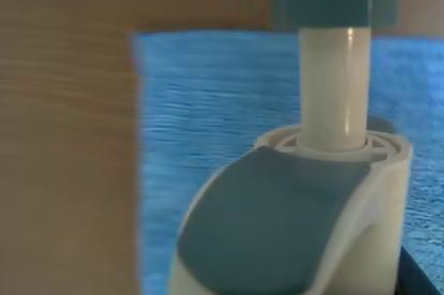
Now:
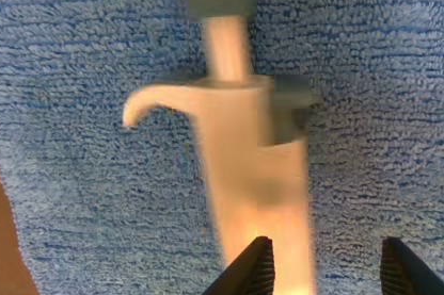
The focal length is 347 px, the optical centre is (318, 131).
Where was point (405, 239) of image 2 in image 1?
[430, 241]
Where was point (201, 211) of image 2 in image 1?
hidden
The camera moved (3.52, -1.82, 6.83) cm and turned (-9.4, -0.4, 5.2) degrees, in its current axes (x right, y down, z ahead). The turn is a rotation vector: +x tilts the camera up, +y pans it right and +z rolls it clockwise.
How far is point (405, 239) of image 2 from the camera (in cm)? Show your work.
In image 1: (430, 241)
Lens distortion: small
With the camera's turn undone = (430, 241) rotated by (9.4, 0.4, -5.2) degrees = (435, 171)
Parallax in y = 171 - 239 = -68 px
Pixels from centre = 171 - 131 = 40 px
Depth = (focal length · move down - pixels from centre · move ahead) / parallax = (347 · (-1.82) - 40 · 6.83) / (-68) = (-631.54 - 273.2) / (-68) = -904.74 / (-68) = 13.3 cm
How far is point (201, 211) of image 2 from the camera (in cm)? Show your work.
In image 1: hidden, so can't triangulate
Estimated depth ≈ 14.5 cm
